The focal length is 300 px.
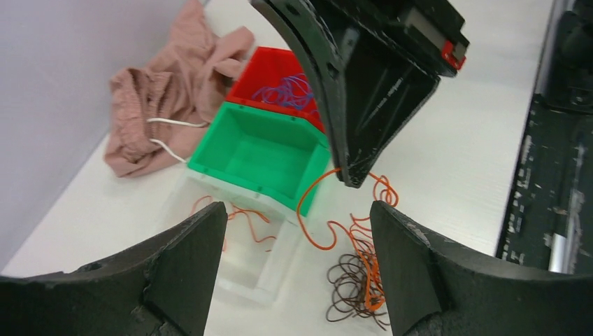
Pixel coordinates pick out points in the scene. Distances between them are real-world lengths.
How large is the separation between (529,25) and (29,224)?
94.7 centimetres

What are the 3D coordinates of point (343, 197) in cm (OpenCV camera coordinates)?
(6.1, 4.2, 44.4)

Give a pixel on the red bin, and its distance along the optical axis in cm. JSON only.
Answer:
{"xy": [269, 59], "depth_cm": 51.0}

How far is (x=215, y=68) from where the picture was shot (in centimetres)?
49.7

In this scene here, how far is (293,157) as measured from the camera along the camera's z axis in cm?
48.8

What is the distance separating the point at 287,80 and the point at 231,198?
0.755ft

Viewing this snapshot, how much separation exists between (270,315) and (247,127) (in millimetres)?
282

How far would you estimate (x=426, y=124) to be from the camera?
468mm

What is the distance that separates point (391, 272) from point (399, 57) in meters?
0.10

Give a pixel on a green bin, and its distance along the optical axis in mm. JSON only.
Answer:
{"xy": [259, 150], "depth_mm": 509}

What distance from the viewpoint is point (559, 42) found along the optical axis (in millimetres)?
468

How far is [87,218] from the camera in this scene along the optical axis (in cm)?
52.5

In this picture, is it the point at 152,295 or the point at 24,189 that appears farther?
the point at 24,189

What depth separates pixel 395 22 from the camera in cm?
13.4

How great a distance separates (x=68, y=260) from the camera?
0.49 metres

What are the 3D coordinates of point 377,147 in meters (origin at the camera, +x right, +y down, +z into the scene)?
(0.047, -0.013, 0.187)

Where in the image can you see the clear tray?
(276, 241)

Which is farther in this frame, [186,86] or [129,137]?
[186,86]

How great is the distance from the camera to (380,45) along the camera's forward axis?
0.15m

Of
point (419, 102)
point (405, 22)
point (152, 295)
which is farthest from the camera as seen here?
point (419, 102)
